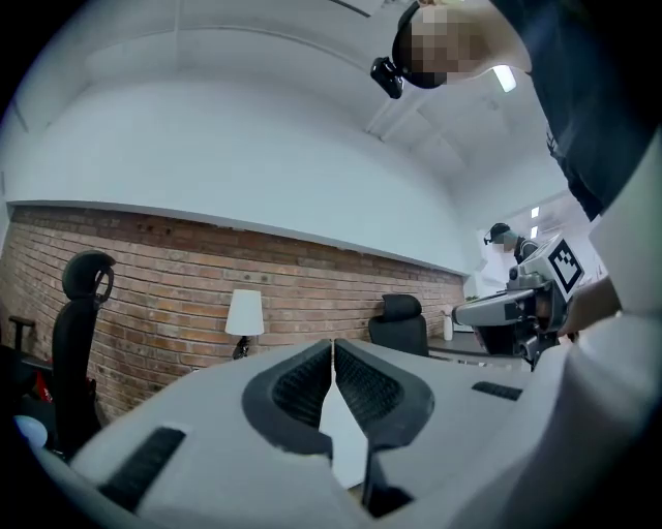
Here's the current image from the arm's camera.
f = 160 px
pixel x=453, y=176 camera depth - 85.9 in.
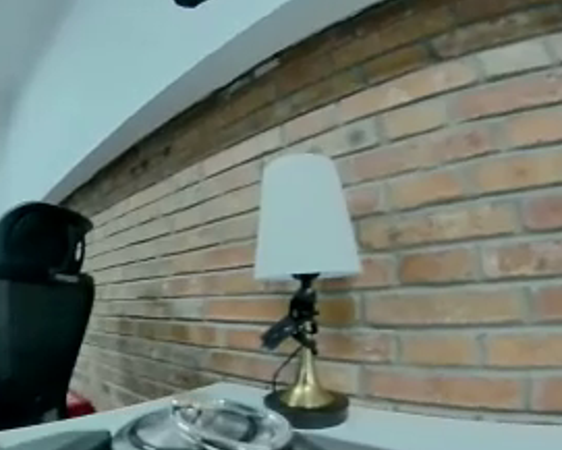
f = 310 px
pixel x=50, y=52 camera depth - 62.6 in.
